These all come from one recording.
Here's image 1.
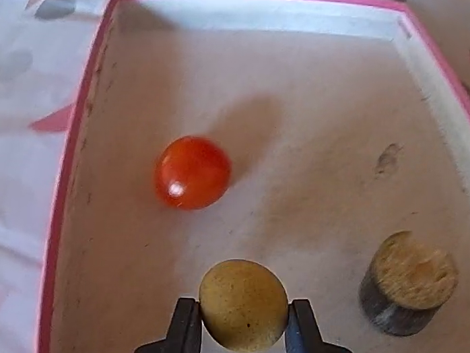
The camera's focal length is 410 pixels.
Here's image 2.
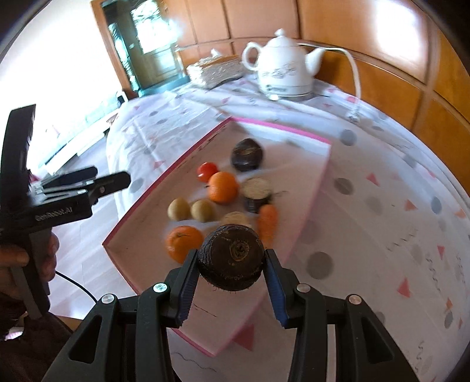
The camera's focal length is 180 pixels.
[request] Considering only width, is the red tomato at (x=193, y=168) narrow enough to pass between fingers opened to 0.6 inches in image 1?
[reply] No.
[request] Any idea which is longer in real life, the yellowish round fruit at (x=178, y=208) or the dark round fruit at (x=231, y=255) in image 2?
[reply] The dark round fruit.
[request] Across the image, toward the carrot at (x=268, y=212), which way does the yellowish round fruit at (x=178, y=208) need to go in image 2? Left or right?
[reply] Right.
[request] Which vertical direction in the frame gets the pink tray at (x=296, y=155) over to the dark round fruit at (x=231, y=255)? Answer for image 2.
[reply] Down.
